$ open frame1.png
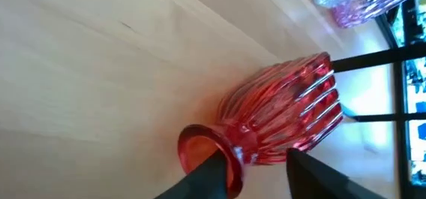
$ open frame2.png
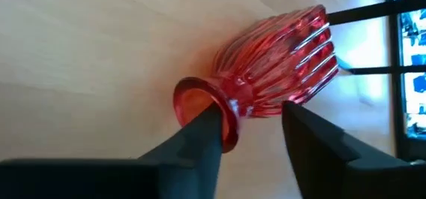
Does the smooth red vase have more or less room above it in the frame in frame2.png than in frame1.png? less
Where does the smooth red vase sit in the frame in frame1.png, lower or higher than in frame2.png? lower
